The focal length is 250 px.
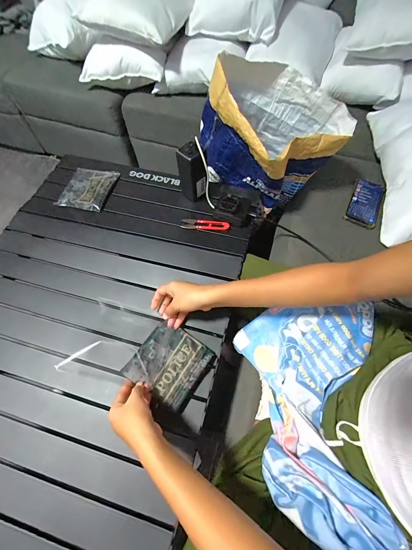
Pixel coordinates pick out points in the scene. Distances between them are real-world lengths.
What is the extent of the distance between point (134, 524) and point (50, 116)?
4.779 ft

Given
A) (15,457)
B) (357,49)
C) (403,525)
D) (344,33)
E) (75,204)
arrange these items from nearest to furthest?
1. (403,525)
2. (15,457)
3. (75,204)
4. (357,49)
5. (344,33)

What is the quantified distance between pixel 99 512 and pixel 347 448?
388 millimetres

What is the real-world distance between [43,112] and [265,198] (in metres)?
1.128

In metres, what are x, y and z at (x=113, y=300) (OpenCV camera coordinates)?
(-0.197, 0.054, 0.535)

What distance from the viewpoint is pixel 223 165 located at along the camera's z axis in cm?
64.7

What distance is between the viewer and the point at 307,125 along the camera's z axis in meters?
0.662

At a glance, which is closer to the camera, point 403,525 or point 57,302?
point 403,525

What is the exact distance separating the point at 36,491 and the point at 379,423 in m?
0.520

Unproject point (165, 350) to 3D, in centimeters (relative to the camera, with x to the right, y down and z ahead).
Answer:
(-7.7, 14.3, 47.7)

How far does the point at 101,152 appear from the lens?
121.6cm

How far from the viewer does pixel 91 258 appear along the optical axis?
578 millimetres

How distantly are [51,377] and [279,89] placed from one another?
0.820m

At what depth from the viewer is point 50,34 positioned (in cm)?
99.0

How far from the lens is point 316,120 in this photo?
24.98 inches

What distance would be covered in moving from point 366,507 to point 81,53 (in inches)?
59.64

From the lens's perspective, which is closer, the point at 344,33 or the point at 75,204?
the point at 75,204

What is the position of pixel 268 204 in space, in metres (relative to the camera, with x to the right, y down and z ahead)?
(0.178, -0.198, 0.707)

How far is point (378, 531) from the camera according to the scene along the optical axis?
0.320 m

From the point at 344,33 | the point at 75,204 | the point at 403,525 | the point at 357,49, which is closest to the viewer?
the point at 403,525

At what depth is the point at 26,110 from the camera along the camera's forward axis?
1.143 meters

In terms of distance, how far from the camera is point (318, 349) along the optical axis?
442mm

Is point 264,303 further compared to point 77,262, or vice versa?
point 77,262
